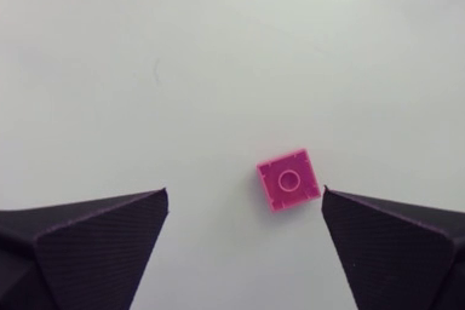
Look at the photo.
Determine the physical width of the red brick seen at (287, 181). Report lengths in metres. Approximately 0.033 m.
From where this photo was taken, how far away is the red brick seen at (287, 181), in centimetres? Approximately 16.4 cm.
